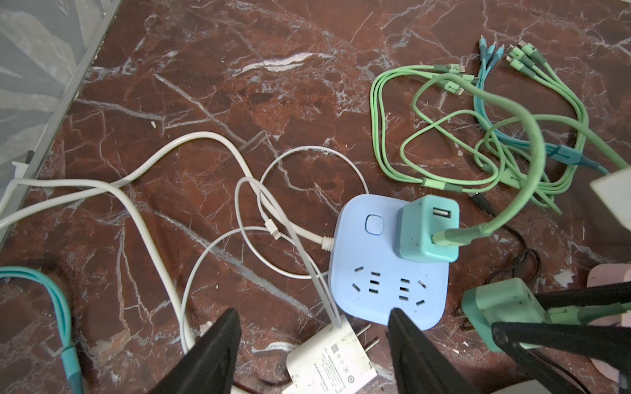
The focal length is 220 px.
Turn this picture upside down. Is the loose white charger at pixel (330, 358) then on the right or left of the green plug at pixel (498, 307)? right
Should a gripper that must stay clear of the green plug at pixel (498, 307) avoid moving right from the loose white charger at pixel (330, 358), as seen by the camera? yes
